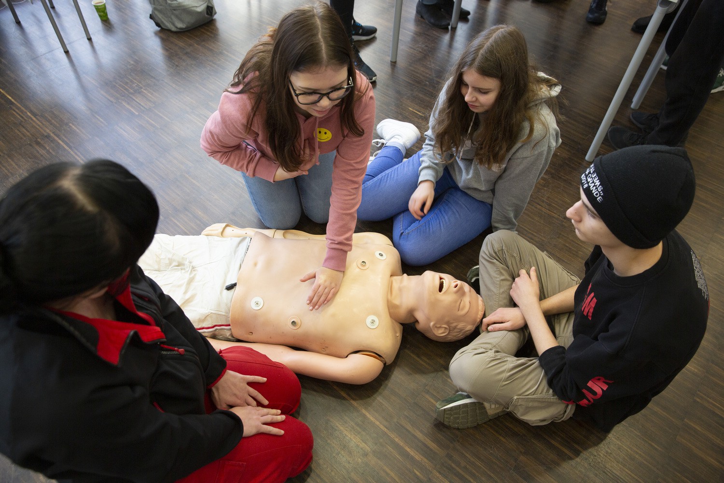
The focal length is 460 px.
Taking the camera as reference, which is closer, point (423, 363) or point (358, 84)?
point (358, 84)

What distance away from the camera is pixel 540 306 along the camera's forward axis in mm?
1446

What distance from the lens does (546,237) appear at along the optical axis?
1.88 meters

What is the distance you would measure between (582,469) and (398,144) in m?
1.39

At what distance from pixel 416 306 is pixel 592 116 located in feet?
5.41

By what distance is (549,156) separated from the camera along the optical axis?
1.53 m

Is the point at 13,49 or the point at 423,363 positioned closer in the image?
the point at 423,363

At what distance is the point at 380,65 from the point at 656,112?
149cm

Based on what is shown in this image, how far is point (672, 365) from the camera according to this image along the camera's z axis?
1.06m

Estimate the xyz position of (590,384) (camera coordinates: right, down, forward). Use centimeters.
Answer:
(58, 36, 116)

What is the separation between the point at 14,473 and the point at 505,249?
5.27 ft

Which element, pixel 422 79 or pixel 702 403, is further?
pixel 422 79

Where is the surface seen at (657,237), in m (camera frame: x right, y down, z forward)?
(0.61, -0.01, 0.95)

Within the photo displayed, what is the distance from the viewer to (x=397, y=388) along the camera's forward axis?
1492 millimetres

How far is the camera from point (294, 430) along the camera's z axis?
1205 mm

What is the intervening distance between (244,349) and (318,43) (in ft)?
2.73

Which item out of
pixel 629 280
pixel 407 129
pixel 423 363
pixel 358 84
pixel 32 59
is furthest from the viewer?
pixel 32 59

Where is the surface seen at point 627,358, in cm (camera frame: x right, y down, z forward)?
(61, 27, 104)

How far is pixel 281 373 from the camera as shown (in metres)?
1.29

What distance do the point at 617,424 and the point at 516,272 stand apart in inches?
21.6

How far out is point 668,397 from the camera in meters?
1.49

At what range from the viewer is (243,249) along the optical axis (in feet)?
4.90

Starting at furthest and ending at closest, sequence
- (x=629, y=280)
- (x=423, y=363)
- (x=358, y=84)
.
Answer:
(x=423, y=363), (x=358, y=84), (x=629, y=280)
